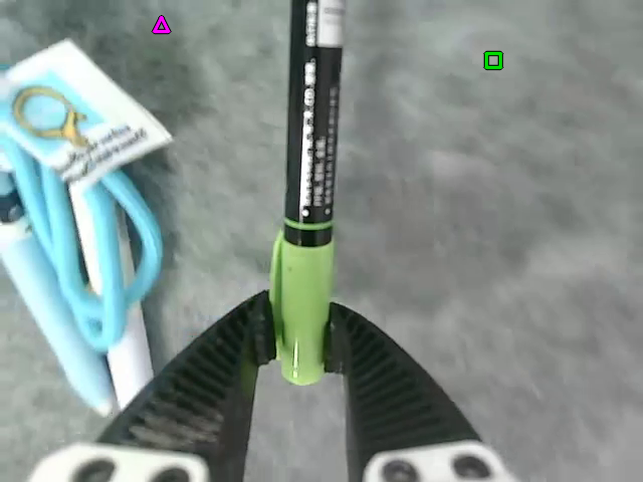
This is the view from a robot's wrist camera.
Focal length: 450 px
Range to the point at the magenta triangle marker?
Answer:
approximately 115 mm
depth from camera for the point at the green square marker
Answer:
approximately 118 mm
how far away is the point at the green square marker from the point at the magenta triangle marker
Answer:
approximately 86 mm
